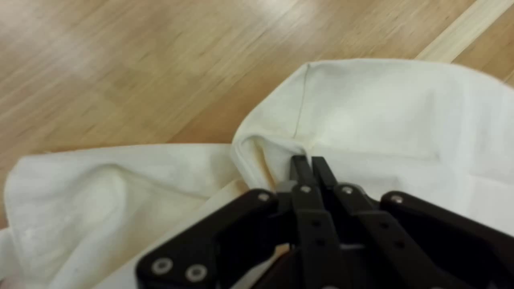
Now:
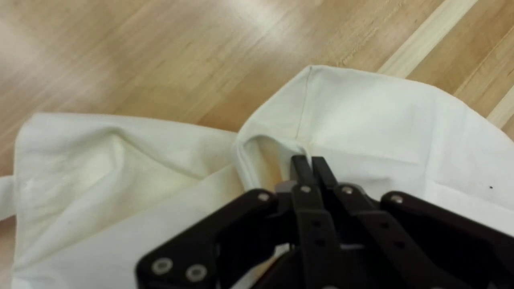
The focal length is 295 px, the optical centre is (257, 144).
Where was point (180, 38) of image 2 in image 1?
[169, 26]
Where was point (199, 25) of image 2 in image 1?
[193, 12]
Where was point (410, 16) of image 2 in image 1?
[441, 11]
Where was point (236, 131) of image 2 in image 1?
[231, 137]
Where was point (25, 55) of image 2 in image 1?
out of view
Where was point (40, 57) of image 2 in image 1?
out of view
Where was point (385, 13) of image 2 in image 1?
[413, 7]
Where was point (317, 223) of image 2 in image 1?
on the gripper
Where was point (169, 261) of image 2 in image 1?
on the gripper
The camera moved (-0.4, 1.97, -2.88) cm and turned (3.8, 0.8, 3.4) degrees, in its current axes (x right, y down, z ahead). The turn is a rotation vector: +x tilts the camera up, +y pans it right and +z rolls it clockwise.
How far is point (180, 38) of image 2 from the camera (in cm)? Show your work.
Same point in image 1: (169, 26)
Lens distortion: small
With the camera's turn undone = (169, 26) rotated by (-3.8, -0.8, -3.4) degrees = (160, 53)
Parallax in x = 160 - 180 = -20 px
Pixels from centre = 160 - 257 = -97 px
Depth = (focal length * move right - pixels from centre * move ahead) / parallax = (295 * (-0.4) - (-97) * (-2.88)) / (-20) = (-118 - 279.36) / (-20) = -397.36 / (-20) = 19.9 cm
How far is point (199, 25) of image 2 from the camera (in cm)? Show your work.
Same point in image 1: (193, 12)
Lens distortion: small
With the camera's turn undone = (193, 12) rotated by (-3.8, -0.8, -3.4) degrees = (183, 38)
Parallax in x = 183 - 199 = -16 px
Pixels from centre = 183 - 257 = -74 px
Depth = (focal length * move right - pixels from centre * move ahead) / parallax = (295 * (-0.4) - (-74) * (-2.88)) / (-16) = (-118 - 213.12) / (-16) = -331.12 / (-16) = 20.7 cm
